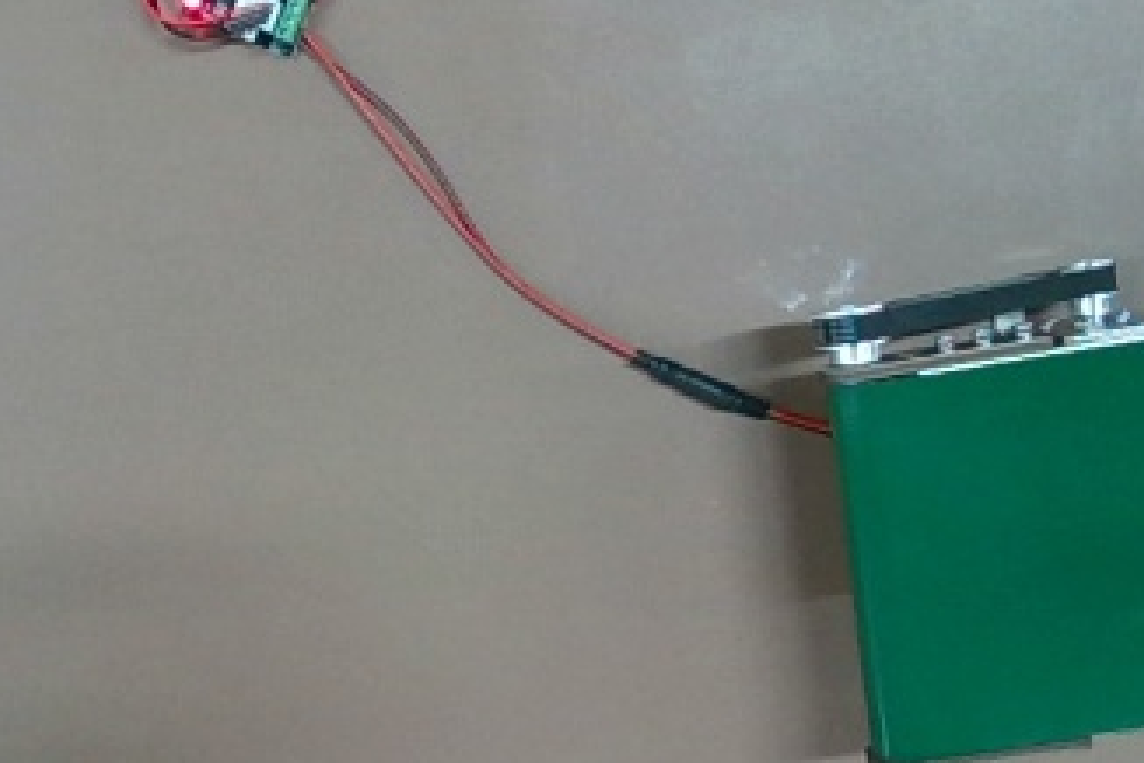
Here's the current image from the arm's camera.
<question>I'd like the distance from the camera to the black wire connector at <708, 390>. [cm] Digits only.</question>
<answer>56.7</answer>
